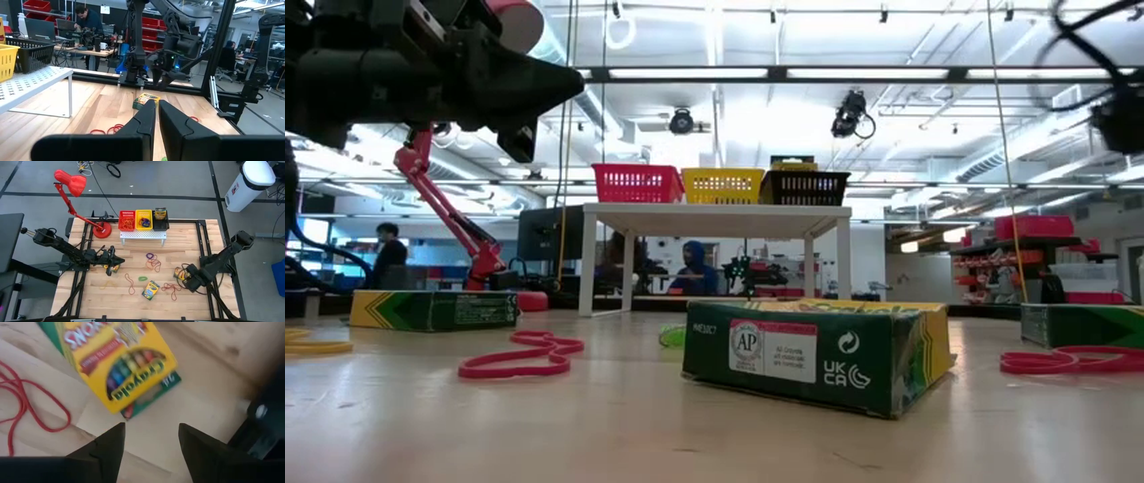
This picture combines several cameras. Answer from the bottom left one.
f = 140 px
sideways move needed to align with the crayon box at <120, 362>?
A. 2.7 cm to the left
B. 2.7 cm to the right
A
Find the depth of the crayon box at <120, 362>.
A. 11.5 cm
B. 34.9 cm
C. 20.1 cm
A
